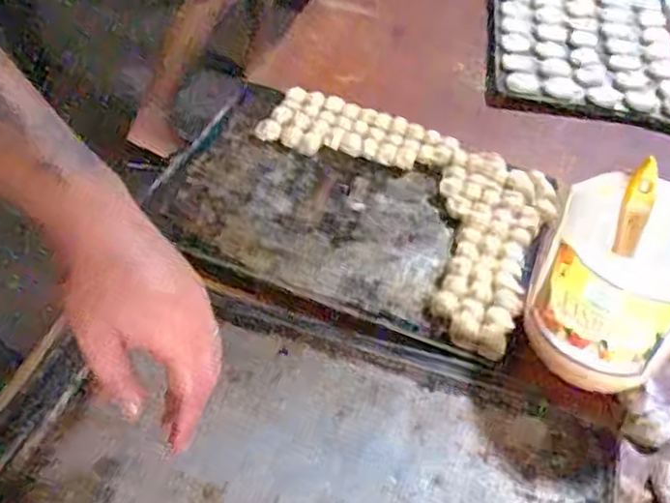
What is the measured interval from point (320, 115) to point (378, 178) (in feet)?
0.40

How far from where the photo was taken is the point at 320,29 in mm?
1174

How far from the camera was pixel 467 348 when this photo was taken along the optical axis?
0.68 meters

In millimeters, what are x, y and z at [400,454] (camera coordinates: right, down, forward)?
(55, 169, 576)

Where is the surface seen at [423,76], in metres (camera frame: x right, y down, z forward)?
(0.149, -0.292, 1.150)

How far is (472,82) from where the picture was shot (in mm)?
1112

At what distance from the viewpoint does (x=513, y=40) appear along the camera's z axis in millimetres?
1128

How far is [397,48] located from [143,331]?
0.84 m

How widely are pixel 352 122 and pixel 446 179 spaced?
0.15 meters

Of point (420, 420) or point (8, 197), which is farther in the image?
point (420, 420)

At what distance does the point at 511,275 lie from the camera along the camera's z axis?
756 mm

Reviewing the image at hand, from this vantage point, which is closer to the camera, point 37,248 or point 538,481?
point 37,248

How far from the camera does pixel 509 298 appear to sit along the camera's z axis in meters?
0.73

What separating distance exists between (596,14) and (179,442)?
1.10m

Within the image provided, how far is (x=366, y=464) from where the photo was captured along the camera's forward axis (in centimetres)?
56.9

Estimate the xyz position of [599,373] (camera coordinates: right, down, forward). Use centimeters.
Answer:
(25.0, 11.5, 64.1)

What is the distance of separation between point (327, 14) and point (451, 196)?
18.36 inches

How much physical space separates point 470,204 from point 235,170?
29.5 centimetres

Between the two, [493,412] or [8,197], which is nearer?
[8,197]

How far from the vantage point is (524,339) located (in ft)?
2.22

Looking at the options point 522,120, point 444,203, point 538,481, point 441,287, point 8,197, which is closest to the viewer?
point 8,197

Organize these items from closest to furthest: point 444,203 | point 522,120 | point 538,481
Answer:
point 538,481 < point 444,203 < point 522,120

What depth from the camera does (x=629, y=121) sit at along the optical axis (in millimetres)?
1010
